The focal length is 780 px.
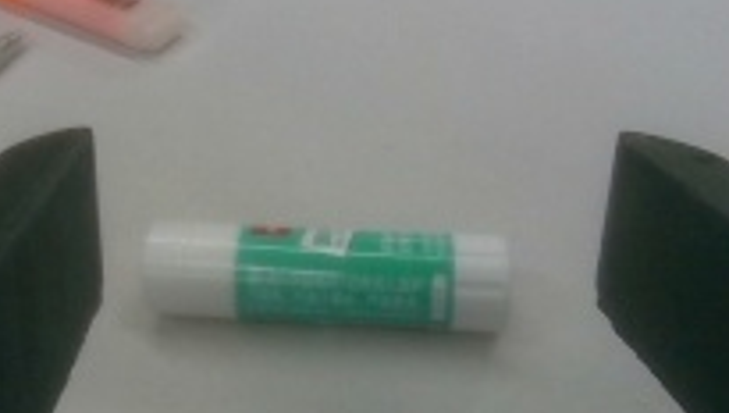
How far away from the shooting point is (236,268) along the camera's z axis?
202 millimetres

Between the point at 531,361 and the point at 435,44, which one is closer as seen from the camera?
the point at 531,361

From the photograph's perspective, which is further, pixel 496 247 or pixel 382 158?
pixel 382 158

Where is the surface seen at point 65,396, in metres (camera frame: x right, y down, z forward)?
(-0.078, 0.050, 0.201)

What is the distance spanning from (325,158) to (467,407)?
0.324 ft

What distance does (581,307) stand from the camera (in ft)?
0.741

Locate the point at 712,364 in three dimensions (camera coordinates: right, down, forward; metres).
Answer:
(0.036, 0.016, 0.086)

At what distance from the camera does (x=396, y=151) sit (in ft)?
0.884

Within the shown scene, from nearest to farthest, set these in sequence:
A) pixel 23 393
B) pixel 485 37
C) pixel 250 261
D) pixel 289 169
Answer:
pixel 23 393 < pixel 250 261 < pixel 289 169 < pixel 485 37

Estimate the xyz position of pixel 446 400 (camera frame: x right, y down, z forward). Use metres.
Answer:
(0.020, 0.048, 0.205)

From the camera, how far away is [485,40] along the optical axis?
315 millimetres

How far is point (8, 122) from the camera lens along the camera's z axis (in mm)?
276

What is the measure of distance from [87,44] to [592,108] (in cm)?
20.2

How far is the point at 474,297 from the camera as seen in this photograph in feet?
0.666

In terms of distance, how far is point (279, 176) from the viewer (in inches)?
10.19

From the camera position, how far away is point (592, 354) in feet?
0.708

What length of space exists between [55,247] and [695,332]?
69 millimetres

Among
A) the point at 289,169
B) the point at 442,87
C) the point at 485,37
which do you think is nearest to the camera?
the point at 289,169

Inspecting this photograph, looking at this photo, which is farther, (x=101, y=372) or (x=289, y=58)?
(x=289, y=58)

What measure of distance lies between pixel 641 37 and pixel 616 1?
2.7cm

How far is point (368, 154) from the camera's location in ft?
0.877

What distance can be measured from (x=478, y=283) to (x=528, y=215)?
0.180ft

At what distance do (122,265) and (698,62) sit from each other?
0.745 ft
